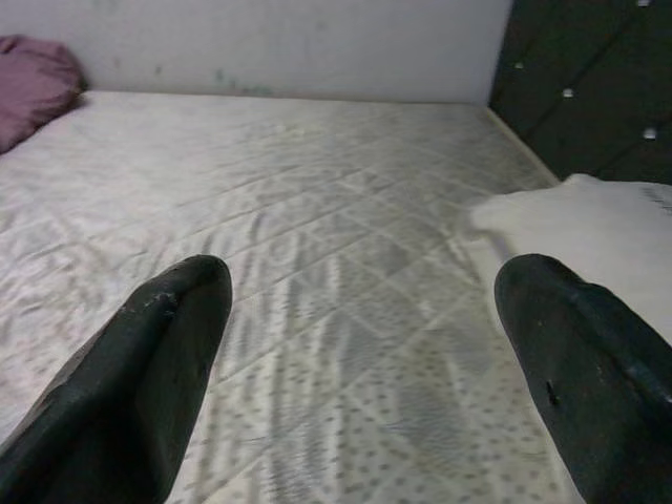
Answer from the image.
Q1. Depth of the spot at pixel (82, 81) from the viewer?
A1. 126.4 cm.

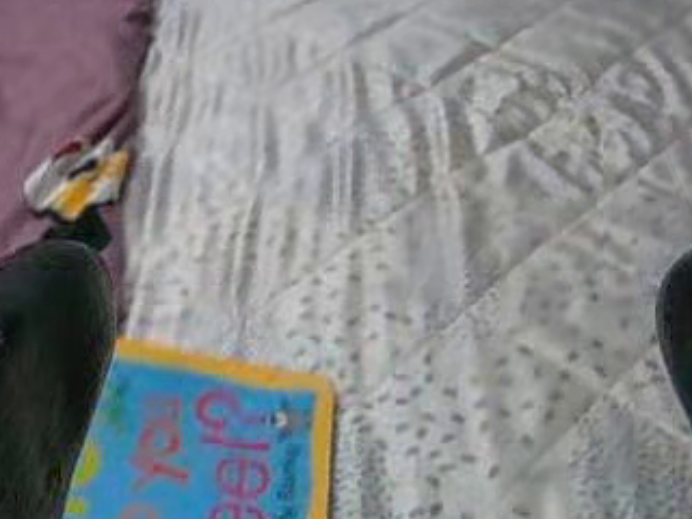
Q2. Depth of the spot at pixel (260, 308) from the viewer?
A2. 54.0 cm.

